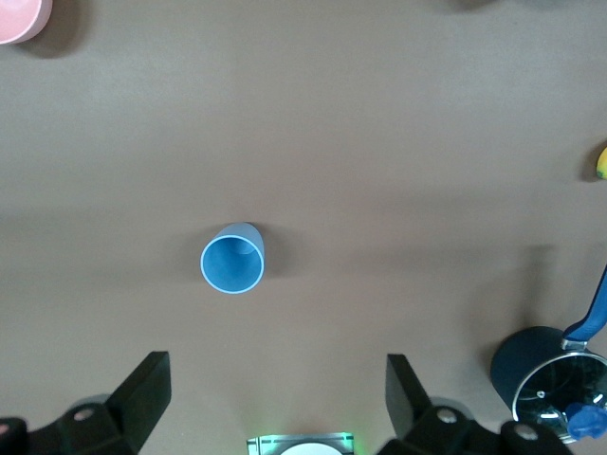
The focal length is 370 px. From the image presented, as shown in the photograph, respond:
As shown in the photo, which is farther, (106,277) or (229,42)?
(106,277)

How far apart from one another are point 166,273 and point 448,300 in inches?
17.90

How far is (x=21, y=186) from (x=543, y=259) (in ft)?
2.630

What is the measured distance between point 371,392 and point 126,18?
686 mm

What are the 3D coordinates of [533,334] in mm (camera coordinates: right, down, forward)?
(380, 176, 607)

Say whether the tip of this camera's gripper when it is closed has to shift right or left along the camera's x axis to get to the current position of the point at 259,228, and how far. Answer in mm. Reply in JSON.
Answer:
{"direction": "left", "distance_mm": 59}

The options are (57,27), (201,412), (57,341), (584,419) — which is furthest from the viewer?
(201,412)

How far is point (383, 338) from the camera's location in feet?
2.031

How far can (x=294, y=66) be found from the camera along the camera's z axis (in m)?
0.488

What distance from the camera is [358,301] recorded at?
0.596 m

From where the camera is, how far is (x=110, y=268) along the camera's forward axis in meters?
0.565

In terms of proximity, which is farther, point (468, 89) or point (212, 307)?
point (212, 307)

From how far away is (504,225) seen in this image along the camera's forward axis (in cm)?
56.5

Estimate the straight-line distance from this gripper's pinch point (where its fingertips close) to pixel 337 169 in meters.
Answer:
0.399

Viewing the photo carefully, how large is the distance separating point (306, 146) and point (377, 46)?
6.32 inches

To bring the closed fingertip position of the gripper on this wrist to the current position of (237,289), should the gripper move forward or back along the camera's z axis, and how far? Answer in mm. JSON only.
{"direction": "forward", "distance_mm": 305}

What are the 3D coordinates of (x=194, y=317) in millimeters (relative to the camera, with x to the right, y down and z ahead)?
(-180, 143, 595)

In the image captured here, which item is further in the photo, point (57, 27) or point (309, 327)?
point (309, 327)

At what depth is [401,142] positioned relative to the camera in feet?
1.715

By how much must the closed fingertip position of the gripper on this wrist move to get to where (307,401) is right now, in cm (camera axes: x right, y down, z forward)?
(1.4, 24.9, 48.9)

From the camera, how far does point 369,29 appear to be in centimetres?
47.8

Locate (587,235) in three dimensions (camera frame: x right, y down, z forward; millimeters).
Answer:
(445, 10, 574)

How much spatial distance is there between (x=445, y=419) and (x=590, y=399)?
632mm

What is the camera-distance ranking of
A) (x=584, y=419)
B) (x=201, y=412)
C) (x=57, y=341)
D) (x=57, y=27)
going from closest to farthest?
(x=57, y=27) → (x=584, y=419) → (x=57, y=341) → (x=201, y=412)

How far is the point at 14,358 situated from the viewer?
607mm

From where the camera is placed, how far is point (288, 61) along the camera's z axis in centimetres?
48.6

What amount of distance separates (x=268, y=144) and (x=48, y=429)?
0.450 metres
